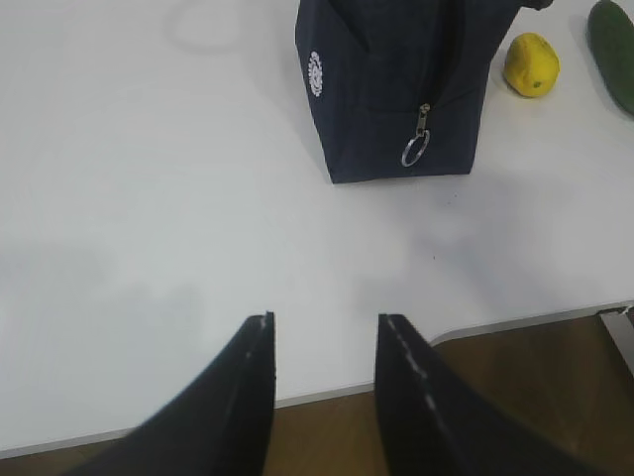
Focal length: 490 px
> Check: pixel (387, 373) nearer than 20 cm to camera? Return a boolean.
True
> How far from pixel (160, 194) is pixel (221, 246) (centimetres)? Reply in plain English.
From pixel (221, 246) to pixel (160, 194) it is 7.7 cm.
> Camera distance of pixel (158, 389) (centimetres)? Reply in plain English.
Relative to the camera, pixel (158, 389) sits at a depth of 32.4 cm.
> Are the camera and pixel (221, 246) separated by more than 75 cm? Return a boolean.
False
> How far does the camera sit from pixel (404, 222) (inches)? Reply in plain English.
Pixel (404, 222) is at a depth of 16.5 in.
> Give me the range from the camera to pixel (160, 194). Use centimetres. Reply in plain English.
The camera is separated from pixel (160, 194) by 42.1 cm.
